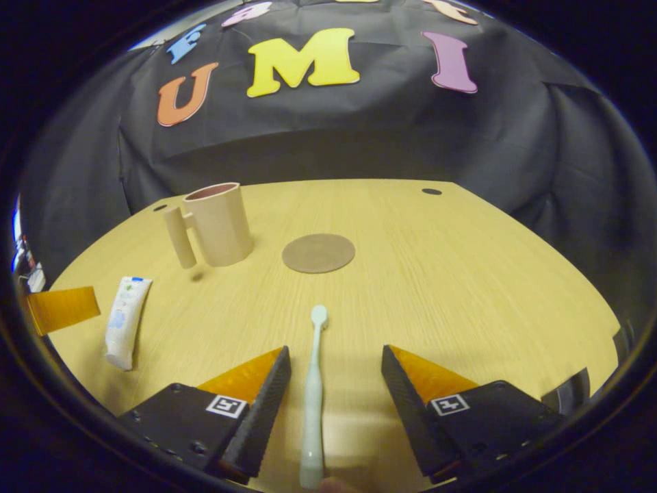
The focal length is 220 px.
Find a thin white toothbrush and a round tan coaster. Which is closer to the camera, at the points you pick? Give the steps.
Thin white toothbrush: at (312, 398), depth ≈ 10.8 cm
Round tan coaster: at (321, 252), depth ≈ 26.9 cm
Compare the depths: 10.8 < 26.9
Closer: thin white toothbrush
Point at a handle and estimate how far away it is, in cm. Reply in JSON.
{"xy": [178, 221], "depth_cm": 17.8}
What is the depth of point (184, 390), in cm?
6.1
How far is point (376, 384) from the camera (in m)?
0.122
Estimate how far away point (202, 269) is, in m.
0.245
